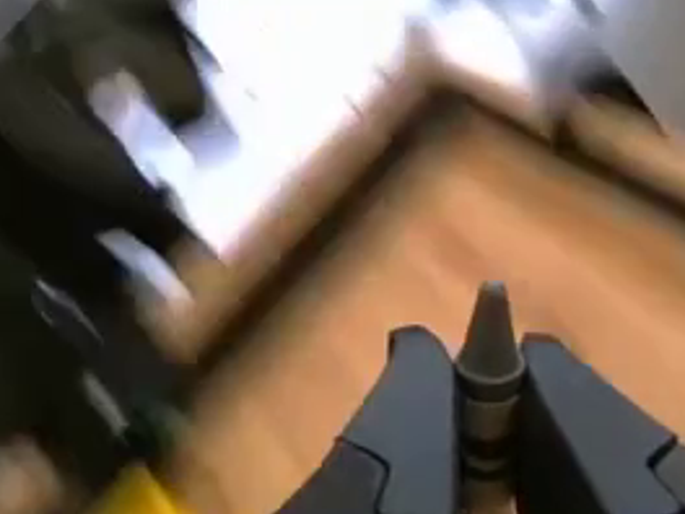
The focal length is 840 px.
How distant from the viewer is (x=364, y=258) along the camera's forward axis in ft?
2.085

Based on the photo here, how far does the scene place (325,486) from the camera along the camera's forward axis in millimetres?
68

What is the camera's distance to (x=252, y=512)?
1.831ft

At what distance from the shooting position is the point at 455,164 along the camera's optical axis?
0.624 m

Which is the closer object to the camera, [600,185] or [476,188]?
[600,185]

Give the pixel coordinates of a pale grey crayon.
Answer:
(489, 318)

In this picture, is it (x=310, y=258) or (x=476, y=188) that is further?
(x=310, y=258)

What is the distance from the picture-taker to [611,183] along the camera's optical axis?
1.622 feet

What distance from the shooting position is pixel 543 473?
79 millimetres

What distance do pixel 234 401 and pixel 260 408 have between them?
0.033m

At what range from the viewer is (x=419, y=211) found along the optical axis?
62.0cm

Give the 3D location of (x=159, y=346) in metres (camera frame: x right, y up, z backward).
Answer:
(-0.155, -0.077, -0.747)

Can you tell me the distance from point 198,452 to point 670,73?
5.215 ft

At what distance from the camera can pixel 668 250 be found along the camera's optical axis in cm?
44.1

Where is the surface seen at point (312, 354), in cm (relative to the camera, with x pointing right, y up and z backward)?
(-2.0, -7.0, -61.3)

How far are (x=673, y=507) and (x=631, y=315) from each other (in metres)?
0.396

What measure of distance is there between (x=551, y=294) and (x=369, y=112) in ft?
1.029
